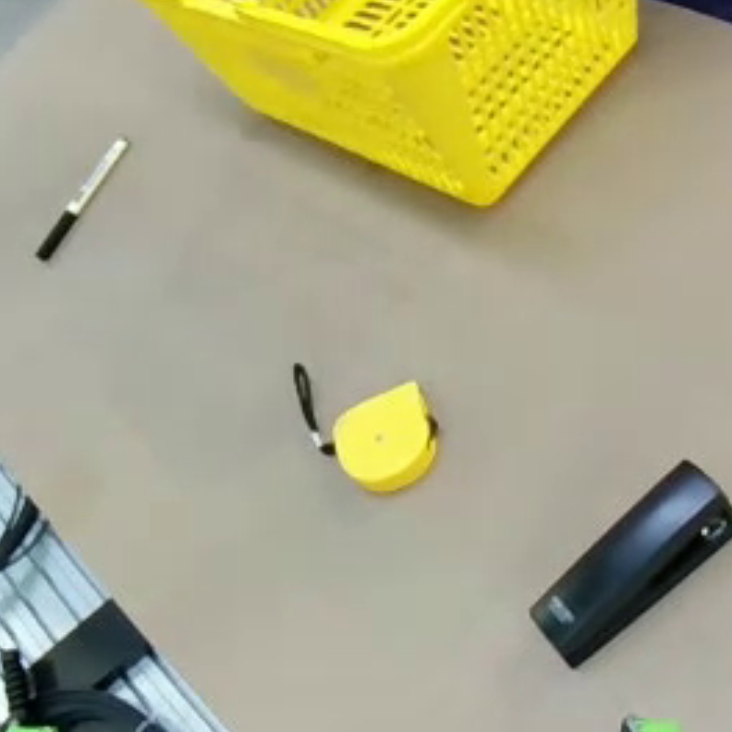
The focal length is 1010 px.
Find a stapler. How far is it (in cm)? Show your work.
Location: (680, 519)
Opposite edges: (553, 642), (717, 489)
Apparent span = sqrt((717 - 553)**2 + (642 - 489)**2) = 224 px
Physical span ~ 11.0 cm
Depth = focal length * physical span / apparent span = 1010 * 11.0 / 224 = 49.6 cm
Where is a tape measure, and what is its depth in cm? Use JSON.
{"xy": [386, 436], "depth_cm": 59.3}
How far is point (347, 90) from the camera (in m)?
0.615
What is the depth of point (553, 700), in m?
0.501
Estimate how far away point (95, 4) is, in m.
1.061
